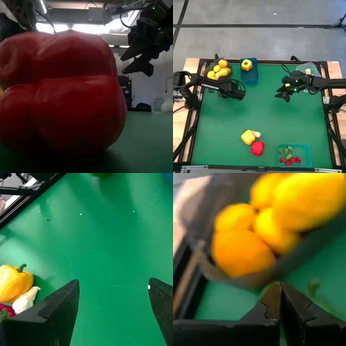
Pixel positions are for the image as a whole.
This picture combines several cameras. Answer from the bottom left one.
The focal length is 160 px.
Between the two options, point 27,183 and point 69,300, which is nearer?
point 69,300

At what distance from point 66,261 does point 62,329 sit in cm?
27.8

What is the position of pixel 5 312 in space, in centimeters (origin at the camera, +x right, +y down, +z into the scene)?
(-16.9, 11.0, 33.6)

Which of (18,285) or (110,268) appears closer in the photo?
(110,268)

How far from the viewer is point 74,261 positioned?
0.330m

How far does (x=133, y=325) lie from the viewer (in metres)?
0.208

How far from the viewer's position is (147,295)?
0.698 feet

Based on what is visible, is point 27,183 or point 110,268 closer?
point 110,268

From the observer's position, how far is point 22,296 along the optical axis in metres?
0.337

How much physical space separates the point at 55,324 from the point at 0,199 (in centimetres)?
77.8

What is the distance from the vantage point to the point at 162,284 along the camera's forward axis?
0.088m

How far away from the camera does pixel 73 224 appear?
1.271 ft

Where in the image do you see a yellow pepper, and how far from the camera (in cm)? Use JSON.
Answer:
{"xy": [11, 283], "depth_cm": 33.1}

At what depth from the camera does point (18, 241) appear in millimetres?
521

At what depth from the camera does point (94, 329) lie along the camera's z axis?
0.785ft

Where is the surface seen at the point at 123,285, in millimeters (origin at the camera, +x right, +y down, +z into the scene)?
(58, 41, 242)

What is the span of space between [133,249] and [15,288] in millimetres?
250

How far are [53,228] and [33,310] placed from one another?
388mm
